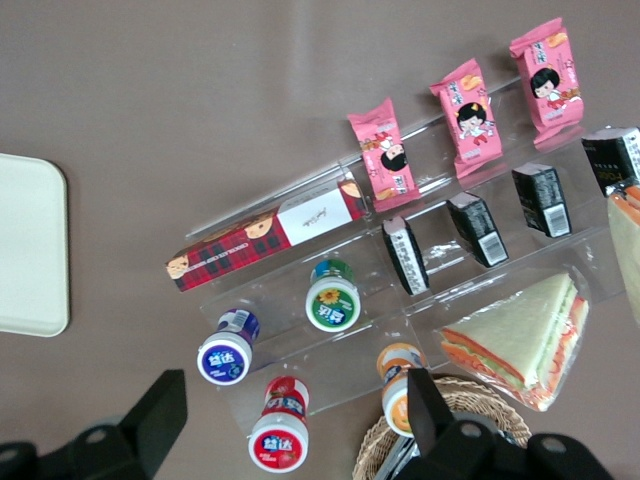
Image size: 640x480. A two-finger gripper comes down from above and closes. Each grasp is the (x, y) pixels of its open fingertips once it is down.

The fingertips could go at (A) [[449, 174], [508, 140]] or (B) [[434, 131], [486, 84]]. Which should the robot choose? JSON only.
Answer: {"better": "B", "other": "off_balance"}

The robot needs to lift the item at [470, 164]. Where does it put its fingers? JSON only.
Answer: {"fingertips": [[433, 140], [494, 107]]}

